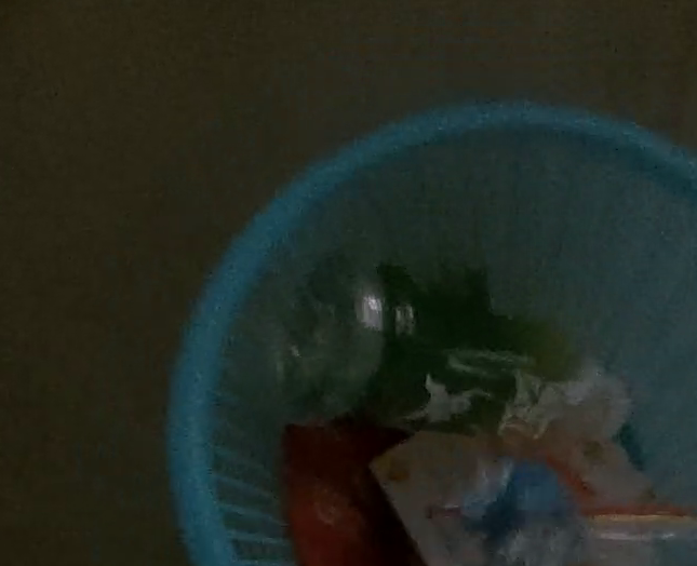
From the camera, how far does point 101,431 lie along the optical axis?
324mm

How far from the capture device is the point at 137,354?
1.107 feet

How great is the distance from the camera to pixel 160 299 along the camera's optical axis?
1.142 feet

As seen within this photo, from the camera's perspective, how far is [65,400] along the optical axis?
337 millimetres

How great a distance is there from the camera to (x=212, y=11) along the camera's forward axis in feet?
1.441

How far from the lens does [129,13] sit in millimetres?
468

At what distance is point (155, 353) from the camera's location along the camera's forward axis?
0.335m

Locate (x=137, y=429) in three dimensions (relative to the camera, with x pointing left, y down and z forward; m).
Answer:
(0.107, 0.071, 0.319)

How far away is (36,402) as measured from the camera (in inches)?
13.47

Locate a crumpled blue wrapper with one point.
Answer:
[524,516]

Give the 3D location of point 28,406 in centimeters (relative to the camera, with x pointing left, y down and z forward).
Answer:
(18.1, 6.3, 34.2)
